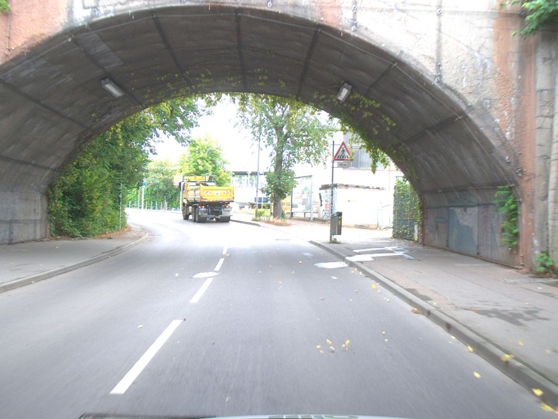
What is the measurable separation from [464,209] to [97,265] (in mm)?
10657

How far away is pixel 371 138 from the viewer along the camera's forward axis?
68.2 feet

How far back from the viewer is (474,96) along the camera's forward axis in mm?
12540

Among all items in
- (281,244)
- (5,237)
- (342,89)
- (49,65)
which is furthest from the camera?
(281,244)

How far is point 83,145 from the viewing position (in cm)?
2016

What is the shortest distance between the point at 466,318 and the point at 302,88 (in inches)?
496

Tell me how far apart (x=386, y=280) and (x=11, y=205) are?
12586mm

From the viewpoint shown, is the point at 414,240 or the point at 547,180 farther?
the point at 414,240

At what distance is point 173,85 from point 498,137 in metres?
10.8

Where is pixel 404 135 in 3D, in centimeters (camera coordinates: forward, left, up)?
(1756, -391, 221)

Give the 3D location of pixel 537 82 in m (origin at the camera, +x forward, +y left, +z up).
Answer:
(12.34, -5.70, 2.66)

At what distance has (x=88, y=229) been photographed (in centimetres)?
2285

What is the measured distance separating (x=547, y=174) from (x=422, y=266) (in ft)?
11.1

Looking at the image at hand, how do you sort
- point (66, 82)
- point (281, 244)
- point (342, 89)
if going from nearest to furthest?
1. point (66, 82)
2. point (342, 89)
3. point (281, 244)

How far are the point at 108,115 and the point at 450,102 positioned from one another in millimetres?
11745

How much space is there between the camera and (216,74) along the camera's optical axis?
1814cm

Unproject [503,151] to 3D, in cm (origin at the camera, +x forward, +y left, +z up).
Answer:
(1247, -499, 124)

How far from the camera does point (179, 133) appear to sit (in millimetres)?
30213

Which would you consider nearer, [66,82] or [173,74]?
[66,82]

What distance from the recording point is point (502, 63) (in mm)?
12570

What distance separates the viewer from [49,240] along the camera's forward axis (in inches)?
804

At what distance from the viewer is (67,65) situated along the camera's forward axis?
46.2 feet

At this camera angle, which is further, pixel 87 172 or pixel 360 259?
pixel 87 172
